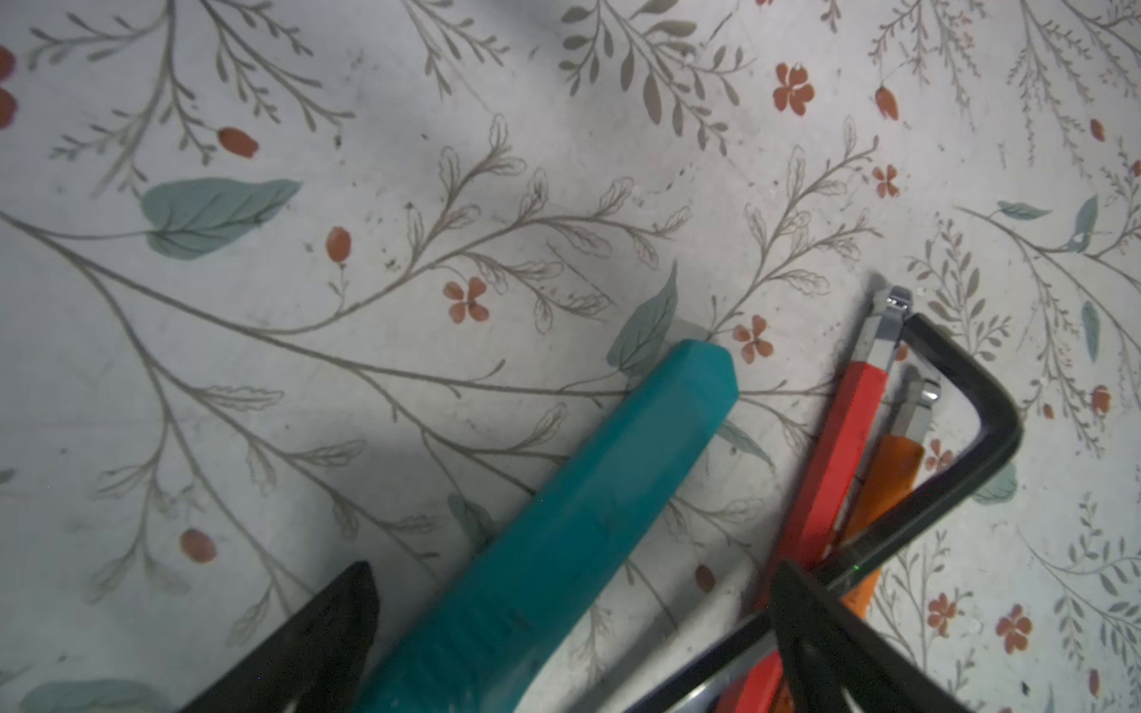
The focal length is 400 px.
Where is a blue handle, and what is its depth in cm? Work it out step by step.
Pixel: (465, 664)
Edges: (522, 514), (603, 587)
Apparent span = √((603 - 522)² + (587 - 514)²) = 109 px
Physical span ≈ 2.6 cm
Distance from the camera = focal length · physical span / apparent span = 400 · 2.6 / 109 = 9.5 cm
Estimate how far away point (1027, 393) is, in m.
0.154
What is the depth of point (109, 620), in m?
0.087
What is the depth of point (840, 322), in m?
0.134
